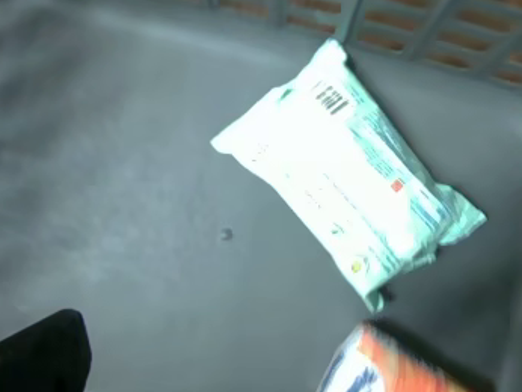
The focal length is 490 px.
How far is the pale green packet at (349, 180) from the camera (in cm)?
25.9
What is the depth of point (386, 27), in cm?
23.6
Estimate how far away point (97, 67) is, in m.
0.267
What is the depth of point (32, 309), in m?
0.258
